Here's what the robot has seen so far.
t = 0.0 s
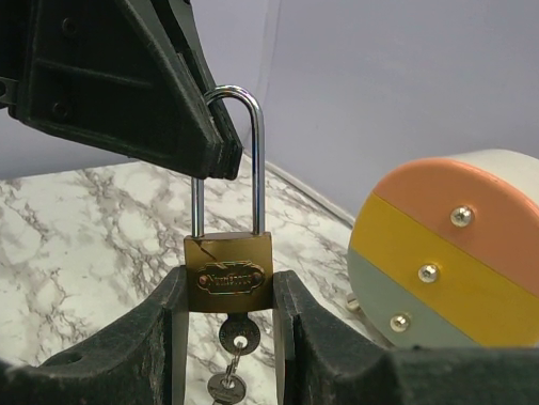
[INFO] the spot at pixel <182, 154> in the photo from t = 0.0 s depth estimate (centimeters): 13.4
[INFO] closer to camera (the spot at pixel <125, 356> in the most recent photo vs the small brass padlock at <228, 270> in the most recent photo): spot at pixel <125, 356> in the most recent photo
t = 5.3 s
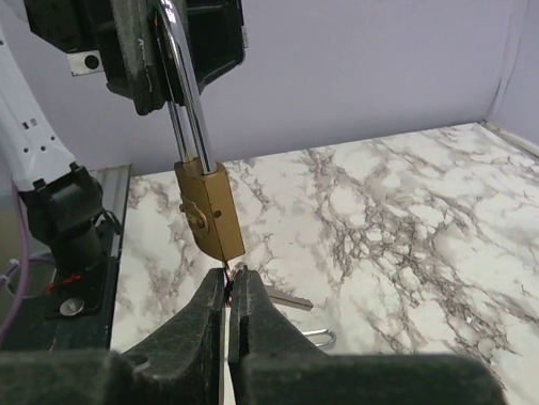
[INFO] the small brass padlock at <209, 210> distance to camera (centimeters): 12.0
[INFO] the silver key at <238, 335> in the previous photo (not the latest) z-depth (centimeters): 14.5
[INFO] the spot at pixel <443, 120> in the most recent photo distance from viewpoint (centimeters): 89.8
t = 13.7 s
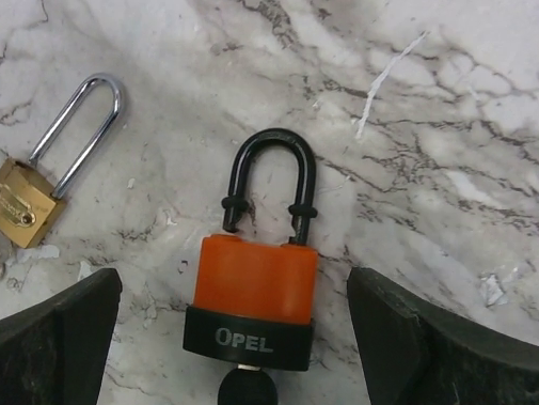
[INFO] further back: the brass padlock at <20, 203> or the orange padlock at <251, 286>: brass padlock
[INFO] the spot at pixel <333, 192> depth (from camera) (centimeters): 15.7
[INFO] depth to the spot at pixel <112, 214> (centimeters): 17.3
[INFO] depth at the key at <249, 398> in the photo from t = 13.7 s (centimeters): 14.7
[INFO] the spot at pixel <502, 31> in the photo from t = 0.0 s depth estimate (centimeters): 58.5
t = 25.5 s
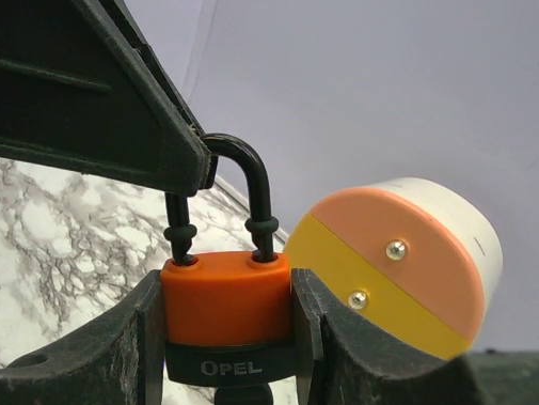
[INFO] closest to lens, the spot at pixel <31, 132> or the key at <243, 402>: spot at pixel <31, 132>
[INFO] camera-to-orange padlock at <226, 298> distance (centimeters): 12.9
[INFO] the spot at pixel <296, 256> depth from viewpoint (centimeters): 51.6
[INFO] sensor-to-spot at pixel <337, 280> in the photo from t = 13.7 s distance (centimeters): 15.7
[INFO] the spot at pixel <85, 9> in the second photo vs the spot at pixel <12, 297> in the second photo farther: spot at pixel <12, 297> in the second photo
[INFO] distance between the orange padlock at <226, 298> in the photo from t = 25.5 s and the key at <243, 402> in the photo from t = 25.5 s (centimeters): 4.2
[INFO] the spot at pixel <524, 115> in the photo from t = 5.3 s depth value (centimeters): 81.5
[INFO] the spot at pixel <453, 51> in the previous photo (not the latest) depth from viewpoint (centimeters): 15.0
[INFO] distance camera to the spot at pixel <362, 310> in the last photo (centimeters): 46.8
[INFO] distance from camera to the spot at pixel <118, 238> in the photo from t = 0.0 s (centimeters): 60.1
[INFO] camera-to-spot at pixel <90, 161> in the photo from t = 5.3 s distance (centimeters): 80.5
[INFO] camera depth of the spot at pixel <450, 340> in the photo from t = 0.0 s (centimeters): 45.9
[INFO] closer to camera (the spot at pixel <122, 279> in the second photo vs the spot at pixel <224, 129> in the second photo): spot at pixel <122, 279> in the second photo
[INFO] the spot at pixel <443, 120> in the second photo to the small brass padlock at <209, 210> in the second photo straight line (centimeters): 88.3
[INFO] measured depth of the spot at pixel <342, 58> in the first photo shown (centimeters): 78.0
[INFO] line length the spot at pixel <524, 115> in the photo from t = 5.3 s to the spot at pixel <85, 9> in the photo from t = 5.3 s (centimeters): 84.9
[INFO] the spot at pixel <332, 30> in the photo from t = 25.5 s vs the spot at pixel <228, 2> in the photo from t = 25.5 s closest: spot at pixel <332, 30> in the photo from t = 25.5 s
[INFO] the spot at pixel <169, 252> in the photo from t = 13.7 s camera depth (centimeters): 16.9
